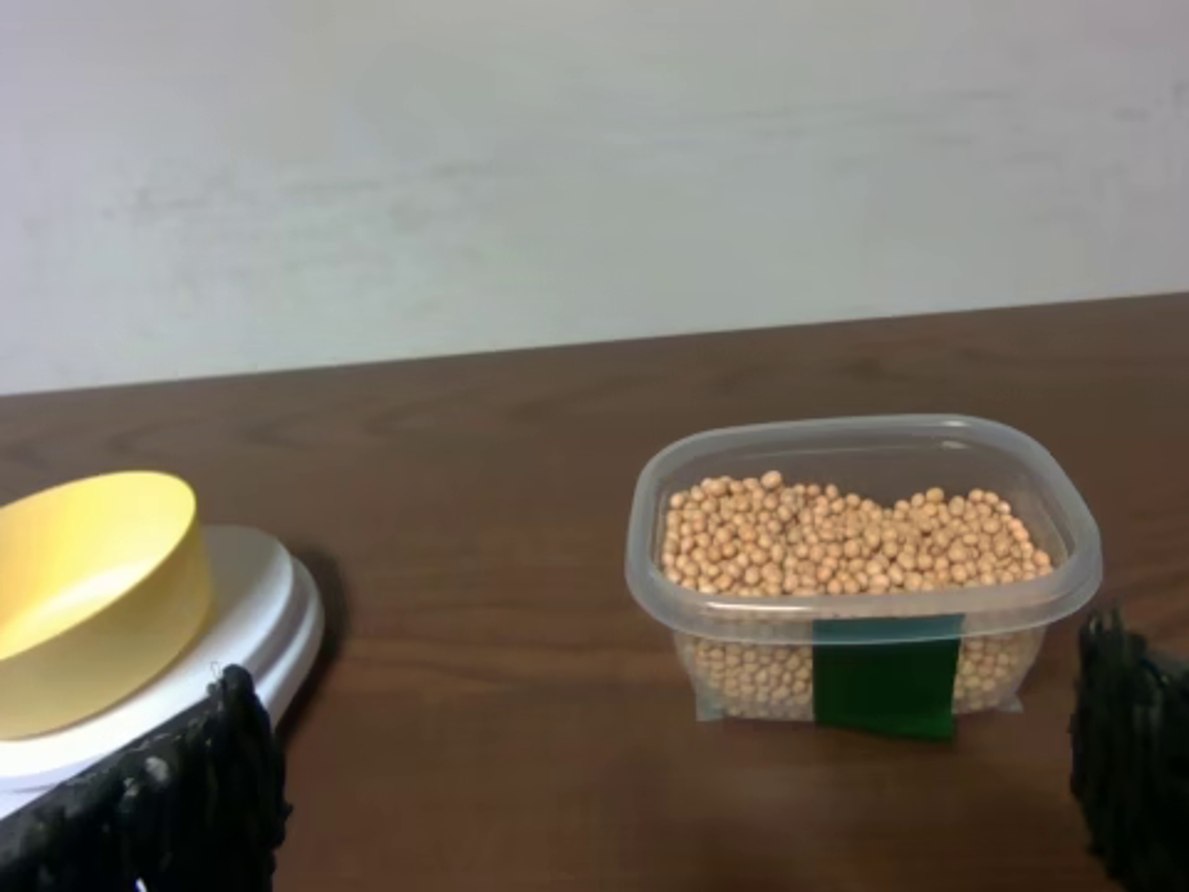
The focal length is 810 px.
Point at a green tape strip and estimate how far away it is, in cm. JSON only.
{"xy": [883, 682], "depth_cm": 27.2}
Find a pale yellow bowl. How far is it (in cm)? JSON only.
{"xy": [100, 610], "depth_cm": 27.0}
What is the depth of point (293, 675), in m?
0.33
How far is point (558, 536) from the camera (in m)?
0.42
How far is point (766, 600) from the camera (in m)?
0.26
